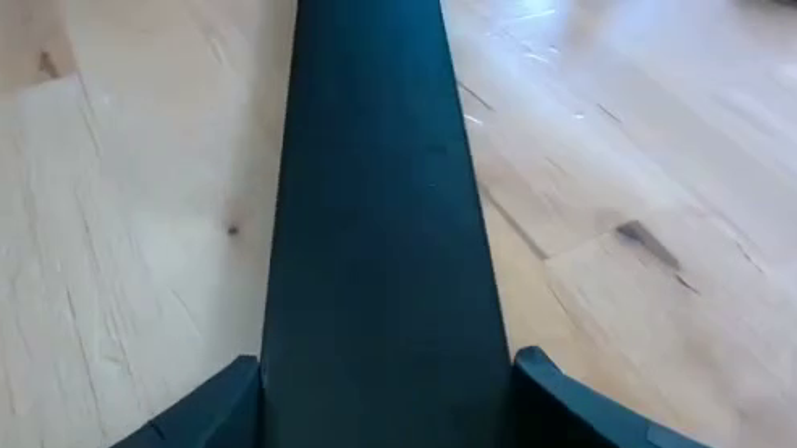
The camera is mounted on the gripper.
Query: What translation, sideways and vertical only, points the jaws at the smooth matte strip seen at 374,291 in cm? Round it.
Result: 0 cm to the left, 2 cm up
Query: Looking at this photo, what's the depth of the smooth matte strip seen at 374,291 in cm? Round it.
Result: 10 cm
